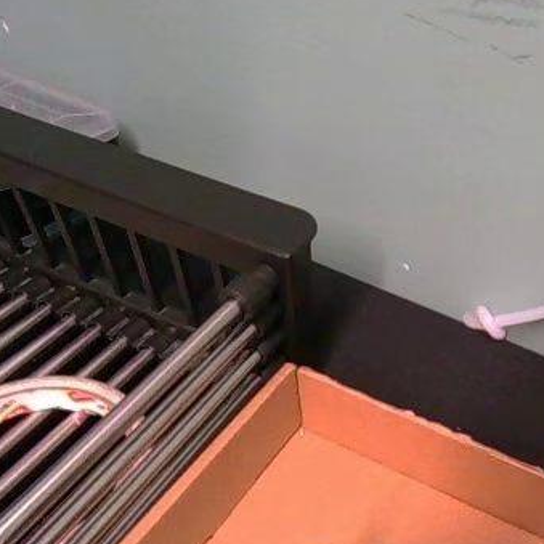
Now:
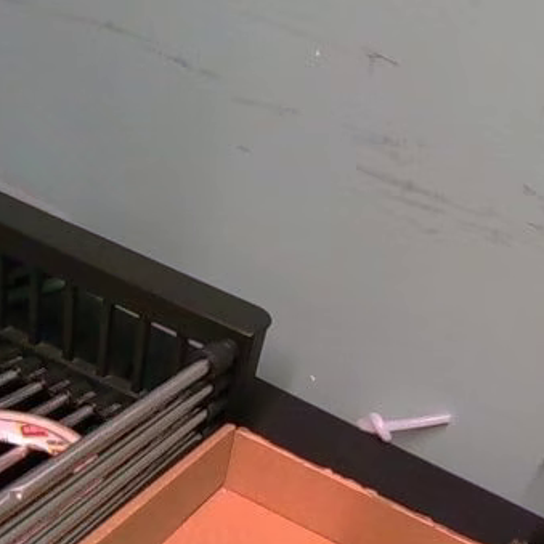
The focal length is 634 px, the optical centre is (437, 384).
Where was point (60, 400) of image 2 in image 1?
[117, 346]
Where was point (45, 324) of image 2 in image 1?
[93, 258]
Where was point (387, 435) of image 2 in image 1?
[499, 332]
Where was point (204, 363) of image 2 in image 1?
[234, 304]
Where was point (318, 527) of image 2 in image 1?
[412, 471]
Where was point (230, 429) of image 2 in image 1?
[289, 370]
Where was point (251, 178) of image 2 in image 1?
[279, 25]
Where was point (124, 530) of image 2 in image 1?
[167, 523]
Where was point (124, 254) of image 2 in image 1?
[141, 164]
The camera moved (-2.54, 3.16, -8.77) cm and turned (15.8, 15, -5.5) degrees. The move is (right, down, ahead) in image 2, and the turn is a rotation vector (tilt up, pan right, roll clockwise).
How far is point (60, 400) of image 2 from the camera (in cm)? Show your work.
Same point in image 1: (117, 346)
Lens distortion: small
With the camera's turn undone = (117, 346) rotated by (-15.8, -15, 5.5) degrees = (-141, 487)
Shift in x = -141 - 60 = -201 px
Pixels from centre = -141 - 437 = -578 px
Depth = (focal length × move right - pixels from centre × move ahead) / shift = (634 × (-2.54) - (-578) × (-8.77)) / (-201) = (-1610.36 - 5069.06) / (-201) = -6679.42 / (-201) = 33.2 cm
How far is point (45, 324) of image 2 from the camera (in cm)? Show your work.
Same point in image 1: (93, 258)
Lens distortion: small
With the camera's turn undone = (93, 258) rotated by (-15.8, -15, 5.5) degrees = (-141, 381)
Shift in x = -141 - 45 = -186 px
Pixels from centre = -141 - 437 = -578 px
Depth = (focal length × move right - pixels from centre × move ahead) / shift = (634 × (-2.54) - (-578) × (-8.77)) / (-186) = (-1610.36 - 5069.06) / (-186) = -6679.42 / (-186) = 35.9 cm
